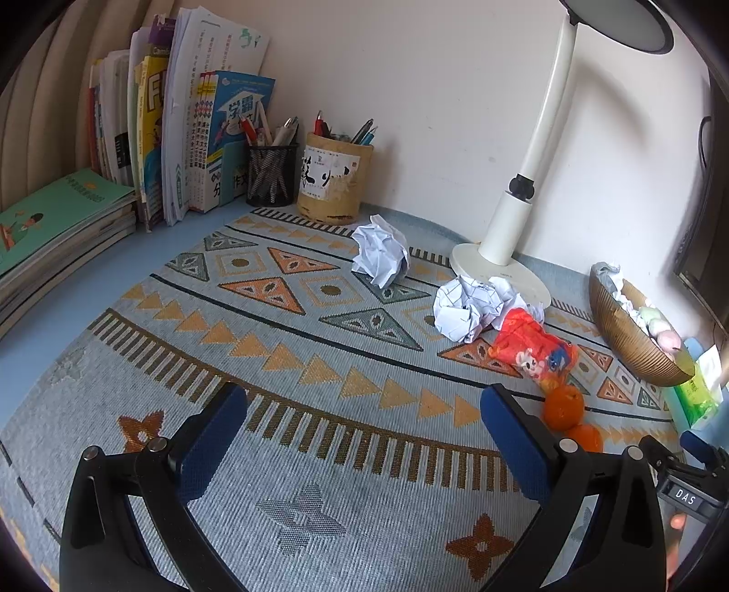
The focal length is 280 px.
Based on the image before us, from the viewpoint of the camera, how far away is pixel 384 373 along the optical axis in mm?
196

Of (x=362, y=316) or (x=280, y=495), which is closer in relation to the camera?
(x=280, y=495)

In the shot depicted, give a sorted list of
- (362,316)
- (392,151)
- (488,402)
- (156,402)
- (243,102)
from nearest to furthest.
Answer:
(488,402)
(156,402)
(362,316)
(243,102)
(392,151)

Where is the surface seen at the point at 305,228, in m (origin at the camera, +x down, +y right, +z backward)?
(-0.100, -0.074, -0.357)

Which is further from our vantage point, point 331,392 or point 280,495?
point 331,392

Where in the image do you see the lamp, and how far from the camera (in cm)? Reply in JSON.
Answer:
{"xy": [510, 228], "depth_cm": 33.1}

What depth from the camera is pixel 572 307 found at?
1.185ft

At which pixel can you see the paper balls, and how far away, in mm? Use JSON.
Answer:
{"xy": [382, 255], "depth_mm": 256}

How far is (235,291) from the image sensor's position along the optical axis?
0.231m

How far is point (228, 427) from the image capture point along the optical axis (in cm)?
8.4

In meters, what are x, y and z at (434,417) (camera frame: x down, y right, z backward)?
(0.076, 0.049, -0.172)

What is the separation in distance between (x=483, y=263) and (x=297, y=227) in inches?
10.01

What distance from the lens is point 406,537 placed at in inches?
4.15

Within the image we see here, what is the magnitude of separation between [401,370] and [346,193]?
0.259 metres

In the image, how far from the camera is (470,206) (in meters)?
0.403

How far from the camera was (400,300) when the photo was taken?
27.2 cm

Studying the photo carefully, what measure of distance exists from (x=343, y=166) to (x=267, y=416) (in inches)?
12.13

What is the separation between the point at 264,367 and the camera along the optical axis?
0.579 ft
